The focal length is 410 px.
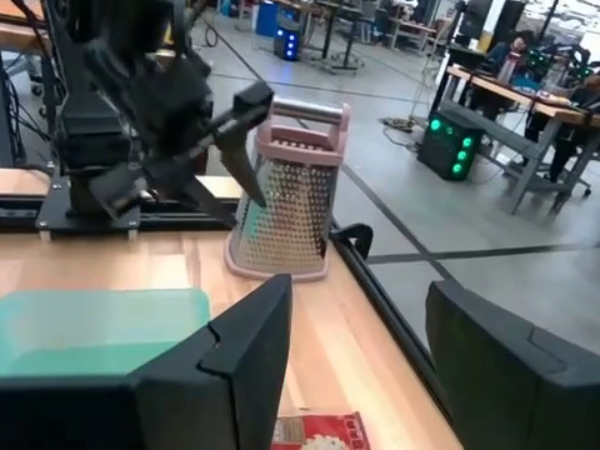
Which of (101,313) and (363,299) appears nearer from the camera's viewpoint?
(101,313)

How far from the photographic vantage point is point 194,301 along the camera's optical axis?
50.9 cm

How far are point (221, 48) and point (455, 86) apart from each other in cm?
346.3

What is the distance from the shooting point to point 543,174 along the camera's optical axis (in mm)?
3417

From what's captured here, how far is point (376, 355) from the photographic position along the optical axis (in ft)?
1.603

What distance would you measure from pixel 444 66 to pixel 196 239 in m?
3.813

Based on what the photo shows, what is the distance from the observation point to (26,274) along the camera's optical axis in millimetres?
498

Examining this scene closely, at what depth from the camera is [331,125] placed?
514 mm

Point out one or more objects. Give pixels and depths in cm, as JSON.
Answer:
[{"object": "pink-framed grater", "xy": [289, 205], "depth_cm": 53.9}]

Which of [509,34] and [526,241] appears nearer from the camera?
[526,241]

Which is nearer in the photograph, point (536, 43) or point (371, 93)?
point (536, 43)

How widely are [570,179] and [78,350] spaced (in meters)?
3.787

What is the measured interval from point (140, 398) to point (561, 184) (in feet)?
12.961

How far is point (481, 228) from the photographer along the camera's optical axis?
2786 millimetres

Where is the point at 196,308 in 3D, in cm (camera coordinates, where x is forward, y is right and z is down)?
(50.2, -12.4, 10.1)

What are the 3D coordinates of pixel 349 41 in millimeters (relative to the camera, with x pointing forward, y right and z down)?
(6117, 761, -2788)

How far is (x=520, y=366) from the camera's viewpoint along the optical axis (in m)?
0.062

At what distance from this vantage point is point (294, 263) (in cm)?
57.7
